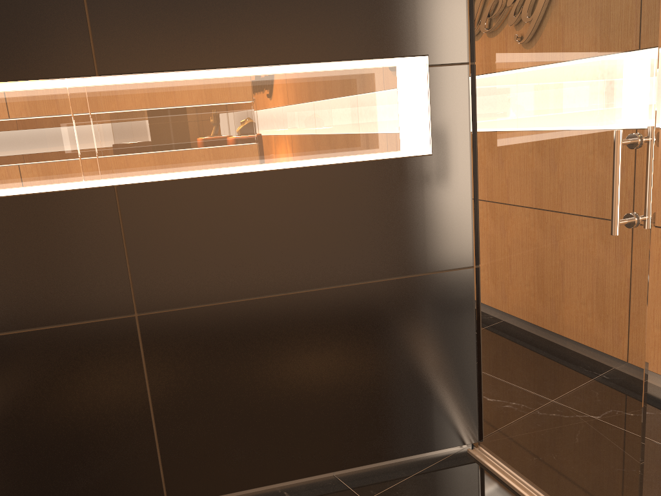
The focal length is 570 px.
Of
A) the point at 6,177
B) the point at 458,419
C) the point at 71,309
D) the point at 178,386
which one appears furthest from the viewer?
the point at 458,419

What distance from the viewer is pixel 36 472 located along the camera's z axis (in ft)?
7.63

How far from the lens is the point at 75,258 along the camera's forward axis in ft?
7.20

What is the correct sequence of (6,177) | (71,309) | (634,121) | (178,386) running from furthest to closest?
1. (178,386)
2. (71,309)
3. (6,177)
4. (634,121)

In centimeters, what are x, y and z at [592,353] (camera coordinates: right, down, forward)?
(92, 37, 201)

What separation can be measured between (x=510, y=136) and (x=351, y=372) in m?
1.20

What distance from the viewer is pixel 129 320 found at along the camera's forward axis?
2285 mm

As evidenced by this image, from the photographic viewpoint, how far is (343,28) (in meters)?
2.24

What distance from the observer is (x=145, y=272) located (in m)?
2.26

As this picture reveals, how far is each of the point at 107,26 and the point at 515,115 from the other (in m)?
1.54

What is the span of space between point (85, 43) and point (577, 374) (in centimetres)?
215

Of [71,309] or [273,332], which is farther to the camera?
[273,332]

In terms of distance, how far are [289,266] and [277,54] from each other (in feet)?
2.76

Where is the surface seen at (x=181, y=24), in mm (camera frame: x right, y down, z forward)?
(-549, -823, 2114)

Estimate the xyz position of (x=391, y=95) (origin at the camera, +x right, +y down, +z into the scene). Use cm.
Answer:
(25, -62, 234)

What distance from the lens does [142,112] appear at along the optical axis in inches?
84.5

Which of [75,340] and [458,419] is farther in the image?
[458,419]

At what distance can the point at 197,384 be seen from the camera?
94.6 inches

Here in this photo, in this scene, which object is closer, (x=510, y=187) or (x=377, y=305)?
(x=510, y=187)

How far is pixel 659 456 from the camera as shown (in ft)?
8.64

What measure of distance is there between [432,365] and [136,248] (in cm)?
140

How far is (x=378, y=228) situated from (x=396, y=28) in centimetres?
81

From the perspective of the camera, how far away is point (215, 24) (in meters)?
2.14
